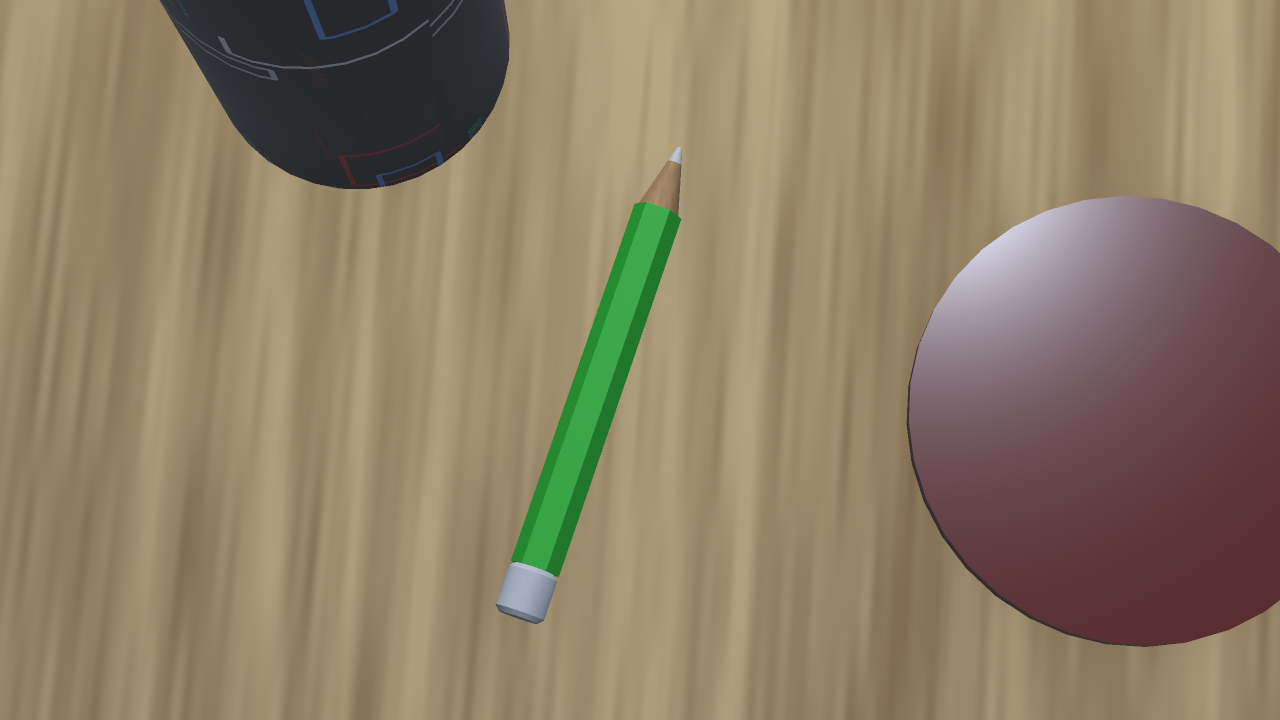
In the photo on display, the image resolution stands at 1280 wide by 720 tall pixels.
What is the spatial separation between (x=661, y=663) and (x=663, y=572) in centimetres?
1.8

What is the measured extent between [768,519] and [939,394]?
0.138ft

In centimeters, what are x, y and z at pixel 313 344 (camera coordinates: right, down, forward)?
(-6.6, -0.3, 46.3)

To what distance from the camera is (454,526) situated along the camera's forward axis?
0.456m

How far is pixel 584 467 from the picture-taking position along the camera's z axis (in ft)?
1.475

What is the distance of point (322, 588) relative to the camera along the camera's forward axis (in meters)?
0.454

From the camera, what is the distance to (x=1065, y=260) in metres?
0.462

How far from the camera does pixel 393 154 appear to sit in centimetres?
44.3

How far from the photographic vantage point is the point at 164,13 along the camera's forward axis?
476 millimetres

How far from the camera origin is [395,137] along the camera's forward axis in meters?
0.433

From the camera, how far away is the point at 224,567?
0.454 metres

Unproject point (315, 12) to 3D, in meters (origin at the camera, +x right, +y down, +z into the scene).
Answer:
(-0.051, -0.054, 0.360)

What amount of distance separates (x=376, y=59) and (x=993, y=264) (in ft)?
0.460

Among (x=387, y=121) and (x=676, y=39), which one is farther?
(x=676, y=39)

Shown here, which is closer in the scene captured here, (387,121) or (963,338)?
(387,121)

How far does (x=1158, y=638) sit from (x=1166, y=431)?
0.134 ft
